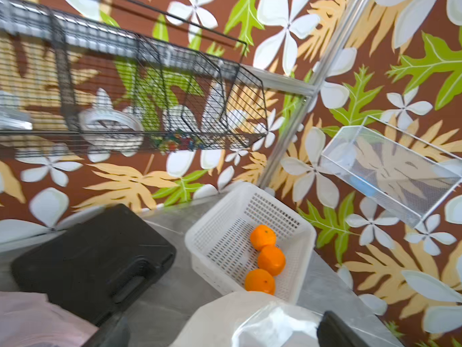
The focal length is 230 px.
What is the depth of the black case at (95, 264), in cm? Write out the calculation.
Physical size ≈ 18.6 cm
Endpoints: (73, 227), (123, 311)
Size in pixels = √((123 - 73)² + (311 - 227)²) = 98 px
Distance from the camera = focal length · physical size / size in pixels = 230 · 18.6 / 98 = 43.7 cm
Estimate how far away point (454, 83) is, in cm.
50.6
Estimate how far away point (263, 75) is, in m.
0.565
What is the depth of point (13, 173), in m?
0.403
